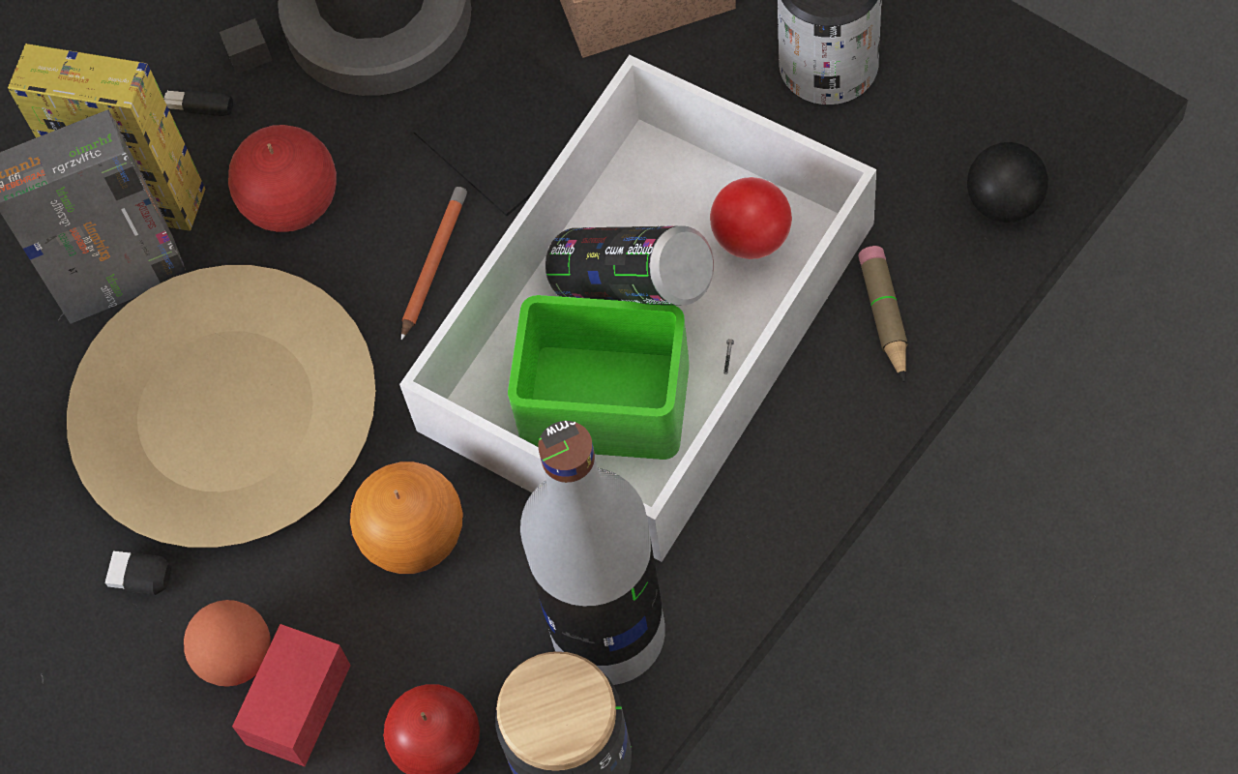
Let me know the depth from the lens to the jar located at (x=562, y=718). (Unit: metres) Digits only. 1.40
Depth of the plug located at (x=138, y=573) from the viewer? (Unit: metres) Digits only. 1.56
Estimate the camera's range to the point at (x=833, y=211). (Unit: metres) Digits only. 1.66
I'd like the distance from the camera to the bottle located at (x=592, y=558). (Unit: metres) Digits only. 1.34
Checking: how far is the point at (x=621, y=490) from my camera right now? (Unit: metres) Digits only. 1.35
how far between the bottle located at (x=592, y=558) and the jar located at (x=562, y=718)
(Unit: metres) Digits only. 0.12
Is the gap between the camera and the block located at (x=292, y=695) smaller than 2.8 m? yep
